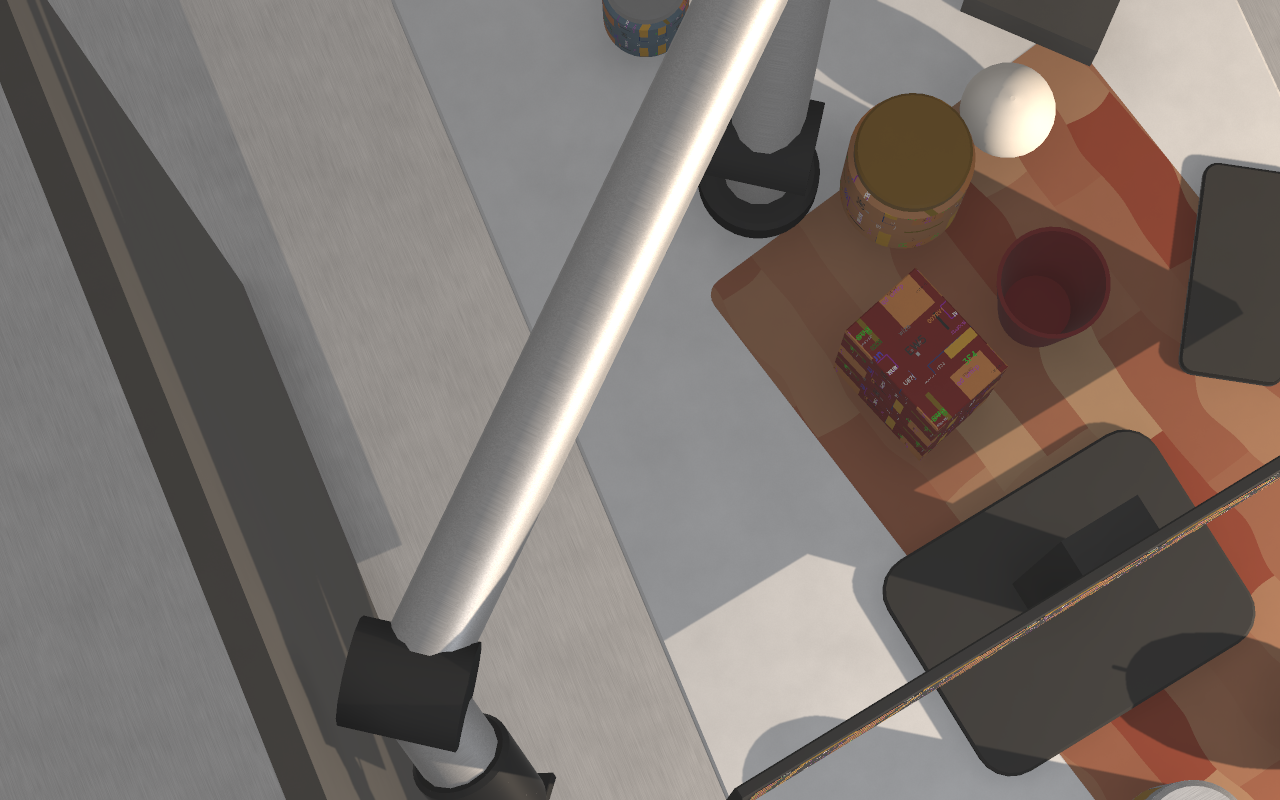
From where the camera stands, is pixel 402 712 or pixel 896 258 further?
pixel 896 258

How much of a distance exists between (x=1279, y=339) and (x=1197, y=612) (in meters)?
0.20

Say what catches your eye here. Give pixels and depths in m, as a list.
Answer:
- monitor (1079, 644): 2.175 m
- ball (1008, 109): 2.176 m

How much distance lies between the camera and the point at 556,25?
2256mm

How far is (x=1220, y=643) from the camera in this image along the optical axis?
2.17m

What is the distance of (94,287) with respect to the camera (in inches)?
66.99

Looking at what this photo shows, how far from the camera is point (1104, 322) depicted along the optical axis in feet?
7.28

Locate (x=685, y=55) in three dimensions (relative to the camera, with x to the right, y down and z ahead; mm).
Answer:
(26, -196, 1798)

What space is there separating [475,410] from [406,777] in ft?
2.07

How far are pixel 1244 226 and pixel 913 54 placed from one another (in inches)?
10.37

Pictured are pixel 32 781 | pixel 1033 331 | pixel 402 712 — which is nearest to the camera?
pixel 402 712

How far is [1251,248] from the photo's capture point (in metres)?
2.22

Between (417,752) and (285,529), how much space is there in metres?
0.39

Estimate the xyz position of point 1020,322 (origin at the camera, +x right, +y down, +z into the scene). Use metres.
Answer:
(0.255, -0.052, 2.117)

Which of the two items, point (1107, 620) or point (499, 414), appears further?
point (1107, 620)

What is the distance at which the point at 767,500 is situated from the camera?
7.225 feet

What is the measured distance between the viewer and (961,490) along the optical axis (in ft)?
7.22

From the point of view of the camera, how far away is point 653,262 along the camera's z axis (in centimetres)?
180.6
